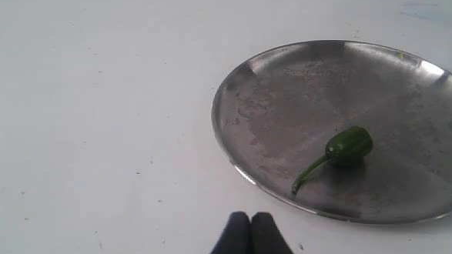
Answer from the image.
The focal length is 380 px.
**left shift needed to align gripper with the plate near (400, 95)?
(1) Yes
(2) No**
2

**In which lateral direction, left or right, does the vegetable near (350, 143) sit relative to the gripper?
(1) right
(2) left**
1

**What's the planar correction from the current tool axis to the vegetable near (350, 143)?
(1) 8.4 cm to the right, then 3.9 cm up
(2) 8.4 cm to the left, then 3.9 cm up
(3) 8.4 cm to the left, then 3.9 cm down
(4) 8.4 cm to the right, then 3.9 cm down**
4

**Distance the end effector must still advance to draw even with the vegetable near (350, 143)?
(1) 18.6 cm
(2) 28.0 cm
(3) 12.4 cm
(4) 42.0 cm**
1

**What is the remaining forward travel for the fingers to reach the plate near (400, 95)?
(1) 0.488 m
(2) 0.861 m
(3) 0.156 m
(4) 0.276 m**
4

